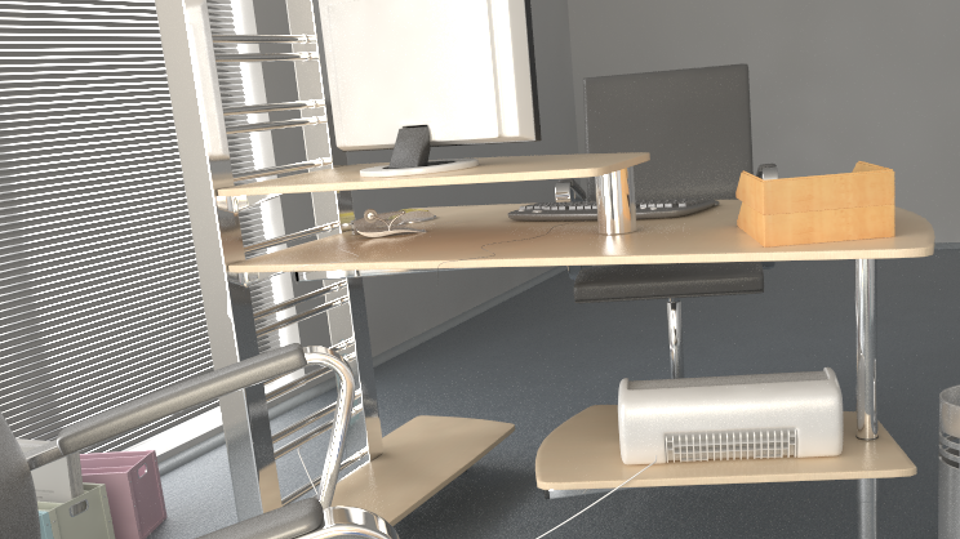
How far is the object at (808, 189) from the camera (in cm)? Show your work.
Opposite edges: (736, 194), (894, 181)
Actual size ~ 29.5 cm
Size in pixels = sqrt((894 - 736)**2 + (194 - 181)**2) = 159 px
Focal length ~ 1140 px
Distance = focal length * actual size / size in pixels = 1140 * 29.5 / 159 = 211.5 cm
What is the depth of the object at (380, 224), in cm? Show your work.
Opposite edges: (353, 230), (407, 231)
Actual size ~ 13.2 cm
Size in pixels = sqrt((407 - 353)**2 + (231 - 230)**2) = 54 px
Distance = focal length * actual size / size in pixels = 1140 * 13.2 / 54 = 278.7 cm
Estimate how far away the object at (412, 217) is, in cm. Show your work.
Opposite edges: (393, 220), (436, 215)
Actual size ~ 11.2 cm
Size in pixels = sqrt((436 - 393)**2 + (220 - 215)**2) = 43 px
Distance = focal length * actual size / size in pixels = 1140 * 11.2 / 43 = 296.9 cm
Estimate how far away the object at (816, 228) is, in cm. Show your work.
Opposite edges: (737, 225), (895, 225)
Actual size ~ 29.5 cm
Size in pixels = 895 - 737 = 158 px
Distance = focal length * actual size / size in pixels = 1140 * 29.5 / 158 = 212.8 cm
